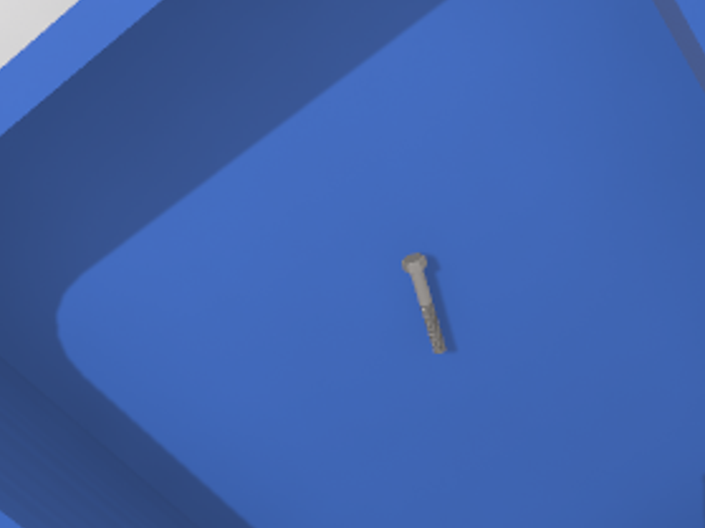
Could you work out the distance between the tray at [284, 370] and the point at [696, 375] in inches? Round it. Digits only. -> 4
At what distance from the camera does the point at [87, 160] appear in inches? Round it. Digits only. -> 8
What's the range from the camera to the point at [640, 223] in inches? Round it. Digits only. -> 8
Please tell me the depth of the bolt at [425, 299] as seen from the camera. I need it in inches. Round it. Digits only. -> 9
